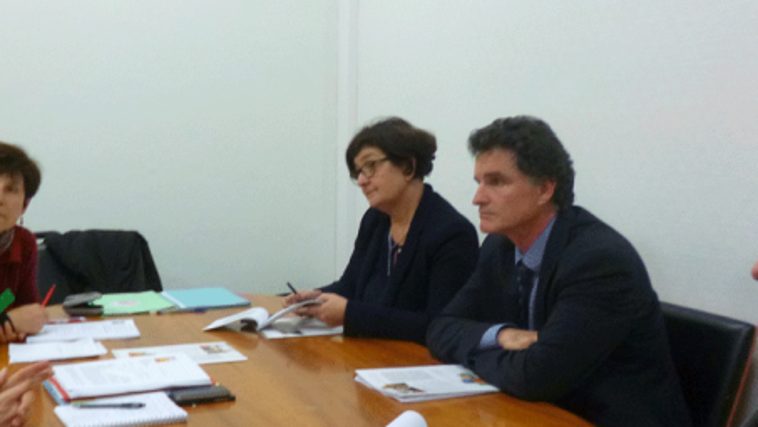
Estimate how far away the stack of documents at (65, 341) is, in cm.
231.8
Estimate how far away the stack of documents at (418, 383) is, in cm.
185.1
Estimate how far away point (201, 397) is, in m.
1.731
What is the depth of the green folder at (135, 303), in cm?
292.4
